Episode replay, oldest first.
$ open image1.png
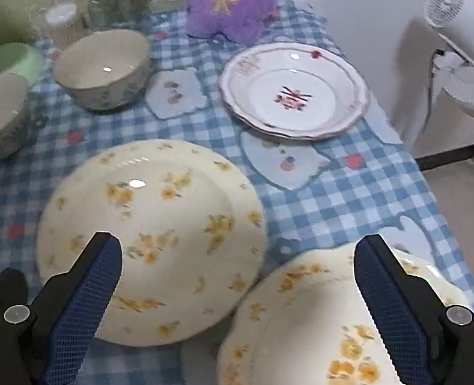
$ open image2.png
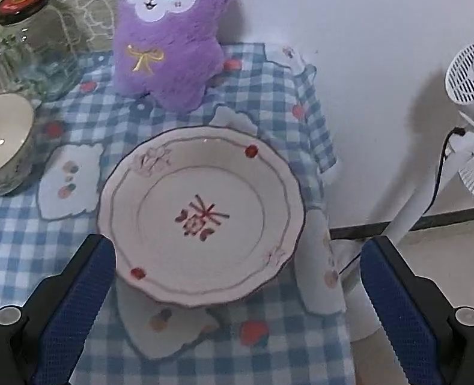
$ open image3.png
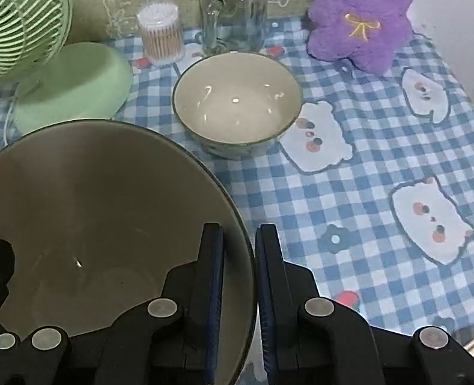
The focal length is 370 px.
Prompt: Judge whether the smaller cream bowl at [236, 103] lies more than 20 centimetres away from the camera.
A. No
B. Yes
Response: B

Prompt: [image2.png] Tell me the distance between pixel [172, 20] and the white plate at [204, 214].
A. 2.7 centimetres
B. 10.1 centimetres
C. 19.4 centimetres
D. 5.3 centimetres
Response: C

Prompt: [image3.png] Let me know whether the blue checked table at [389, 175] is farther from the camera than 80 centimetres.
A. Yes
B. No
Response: B

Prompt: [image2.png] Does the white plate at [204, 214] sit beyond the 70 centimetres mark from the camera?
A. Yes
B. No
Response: B

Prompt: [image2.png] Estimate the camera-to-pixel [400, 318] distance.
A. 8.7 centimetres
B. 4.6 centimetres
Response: A

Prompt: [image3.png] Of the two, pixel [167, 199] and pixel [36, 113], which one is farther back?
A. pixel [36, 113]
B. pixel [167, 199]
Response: A

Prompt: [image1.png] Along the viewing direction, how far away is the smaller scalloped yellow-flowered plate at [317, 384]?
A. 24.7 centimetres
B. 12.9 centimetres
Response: A

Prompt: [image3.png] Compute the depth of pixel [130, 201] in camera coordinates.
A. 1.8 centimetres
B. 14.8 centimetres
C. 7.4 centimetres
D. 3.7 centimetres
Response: B

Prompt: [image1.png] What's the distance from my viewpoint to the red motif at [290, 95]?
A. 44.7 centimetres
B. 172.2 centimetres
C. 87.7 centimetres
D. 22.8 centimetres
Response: A

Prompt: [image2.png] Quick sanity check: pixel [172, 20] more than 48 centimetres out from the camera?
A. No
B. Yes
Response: A

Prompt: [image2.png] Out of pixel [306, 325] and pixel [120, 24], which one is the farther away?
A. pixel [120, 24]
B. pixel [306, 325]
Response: A

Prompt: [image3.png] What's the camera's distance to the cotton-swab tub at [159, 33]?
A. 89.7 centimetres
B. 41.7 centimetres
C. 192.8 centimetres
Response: B

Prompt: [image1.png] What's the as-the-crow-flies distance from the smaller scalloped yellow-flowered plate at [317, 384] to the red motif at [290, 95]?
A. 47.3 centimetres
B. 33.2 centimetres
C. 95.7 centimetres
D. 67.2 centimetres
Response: B

